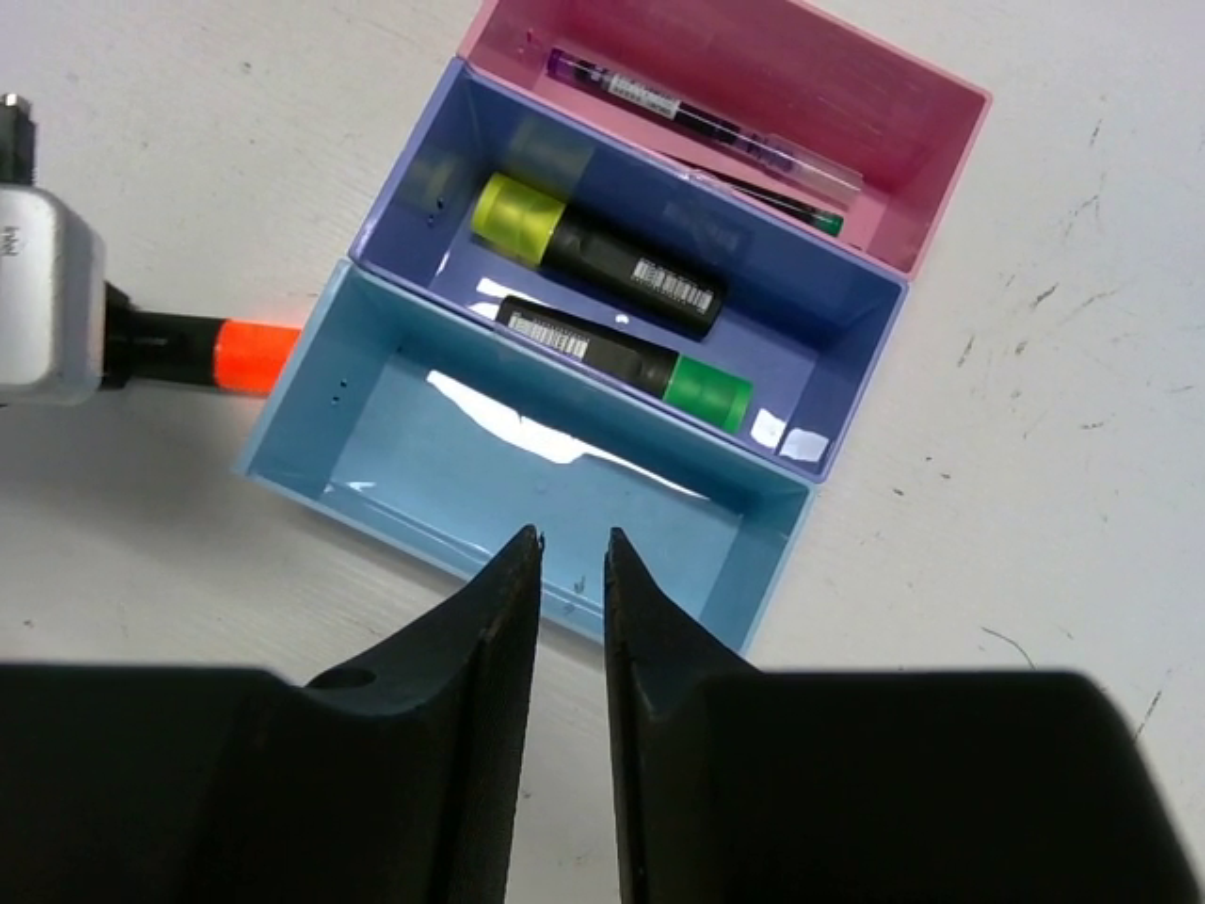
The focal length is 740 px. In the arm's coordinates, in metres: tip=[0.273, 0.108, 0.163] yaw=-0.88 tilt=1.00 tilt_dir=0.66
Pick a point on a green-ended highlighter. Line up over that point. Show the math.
Green-ended highlighter: at (641, 368)
Where the gripper would land: (568, 544)
Offset right in the picture ≈ 0.027 m
Offset up in the picture ≈ 0.069 m
Picture right, in the arm's axes = (cos(yaw), sin(yaw)) = (cos(-0.88), sin(-0.88)) = (0.637, -0.771)
Picture up, in the arm's axes = (-sin(yaw), cos(yaw)) = (0.771, 0.637)
Move = offset right × picture right + offset up × picture up = 0.027 × (0.637, -0.771) + 0.069 × (0.771, 0.637) = (0.070, 0.023) m
Target = tip + move = (0.273, 0.108) + (0.070, 0.023) = (0.343, 0.131) m
Distance to move = √(0.070² + 0.023²) = 0.074 m
Lined up to begin with (within 0.02 m)? 0.074 ≥ 0.02, so no
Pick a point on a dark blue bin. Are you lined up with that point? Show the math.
Dark blue bin: at (857, 377)
Where the gripper would land: (568, 544)
Offset right in the picture ≈ 0.094 m
Offset up in the picture ≈ 0.056 m
Picture right, in the arm's axes = (cos(yaw), sin(yaw)) = (cos(-0.88), sin(-0.88)) = (0.637, -0.771)
Picture up, in the arm's axes = (-sin(yaw), cos(yaw)) = (0.771, 0.637)
Move = offset right × picture right + offset up × picture up = 0.094 × (0.637, -0.771) + 0.056 × (0.771, 0.637) = (0.103, -0.037) m
Target = tip + move = (0.273, 0.108) + (0.103, -0.037) = (0.376, 0.071) m
Distance to move = √(0.103² + (-0.037)²) = 0.109 m
Lined up (within 0.02 m)? 0.109 ≥ 0.02, so no
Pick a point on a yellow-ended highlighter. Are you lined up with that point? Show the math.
Yellow-ended highlighter: at (567, 234)
Where the gripper would land: (568, 544)
Offset right in the picture ≈ -0.002 m
Offset up in the picture ≈ 0.121 m
Picture right, in the arm's axes = (cos(yaw), sin(yaw)) = (cos(-0.88), sin(-0.88)) = (0.637, -0.771)
Picture up, in the arm's axes = (-sin(yaw), cos(yaw)) = (0.771, 0.637)
Move = offset right × picture right + offset up × picture up = -0.002 × (0.637, -0.771) + 0.121 × (0.771, 0.637) = (0.092, 0.079) m
Target = tip + move = (0.273, 0.108) + (0.092, 0.079) = (0.365, 0.187) m
Distance to move = √(0.092² + 0.079²) = 0.121 m
Lined up (within 0.02 m)? 0.121 ≥ 0.02, so no
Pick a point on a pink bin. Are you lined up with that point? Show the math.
Pink bin: at (904, 153)
Where the gripper would land: (568, 544)
Offset right in the picture ≈ 0.131 m
Offset up in the picture ≈ 0.155 m
Picture right, in the arm's axes = (cos(yaw), sin(yaw)) = (cos(-0.88), sin(-0.88)) = (0.637, -0.771)
Picture up, in the arm's axes = (-sin(yaw), cos(yaw)) = (0.771, 0.637)
Move = offset right × picture right + offset up × picture up = 0.131 × (0.637, -0.771) + 0.155 × (0.771, 0.637) = (0.203, -0.002) m
Target = tip + move = (0.273, 0.108) + (0.203, -0.002) = (0.476, 0.106) m
Distance to move = √(0.203² + (-0.002)²) = 0.203 m
Lined up (within 0.02 m)? 0.203 ≥ 0.02, so no
